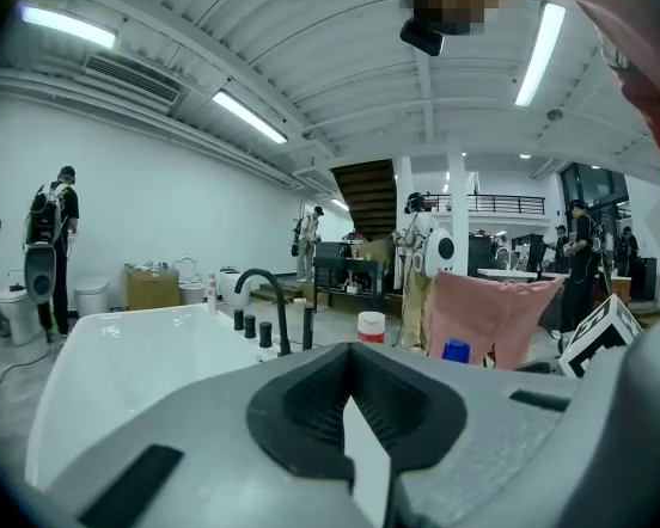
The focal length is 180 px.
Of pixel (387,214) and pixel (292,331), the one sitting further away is pixel (387,214).
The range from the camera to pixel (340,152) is 3.1 m.
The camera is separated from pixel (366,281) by 3.3 m.
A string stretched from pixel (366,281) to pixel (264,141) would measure 3.2 m.
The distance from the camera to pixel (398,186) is 3.0 m.
